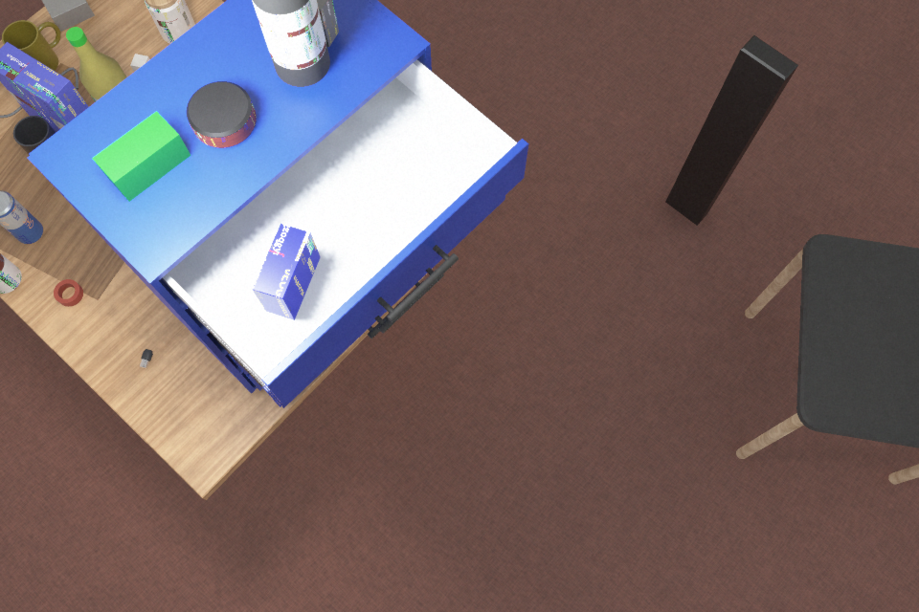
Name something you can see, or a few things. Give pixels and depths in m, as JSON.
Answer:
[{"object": "box", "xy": [39, 88], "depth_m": 1.598}]

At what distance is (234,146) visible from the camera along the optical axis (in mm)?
1156

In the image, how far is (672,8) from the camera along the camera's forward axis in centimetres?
266.9

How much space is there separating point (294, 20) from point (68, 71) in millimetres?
1026

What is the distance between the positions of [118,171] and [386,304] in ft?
1.22

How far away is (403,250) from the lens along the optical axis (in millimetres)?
1119

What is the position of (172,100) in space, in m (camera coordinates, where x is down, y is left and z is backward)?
(-0.277, 0.387, -1.180)

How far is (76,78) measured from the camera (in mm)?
1846

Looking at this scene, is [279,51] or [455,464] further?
[455,464]

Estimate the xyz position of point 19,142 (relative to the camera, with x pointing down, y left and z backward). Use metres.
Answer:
(-0.320, 0.857, -1.705)

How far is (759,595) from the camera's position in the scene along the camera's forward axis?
2.09m

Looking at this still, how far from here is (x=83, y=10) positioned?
74.01 inches

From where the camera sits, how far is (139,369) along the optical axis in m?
1.64

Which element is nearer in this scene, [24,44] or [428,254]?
[428,254]

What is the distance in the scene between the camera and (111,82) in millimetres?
1627

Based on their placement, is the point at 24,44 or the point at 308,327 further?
the point at 24,44

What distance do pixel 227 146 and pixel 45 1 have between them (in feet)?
3.35

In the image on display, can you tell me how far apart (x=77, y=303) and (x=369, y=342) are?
806mm
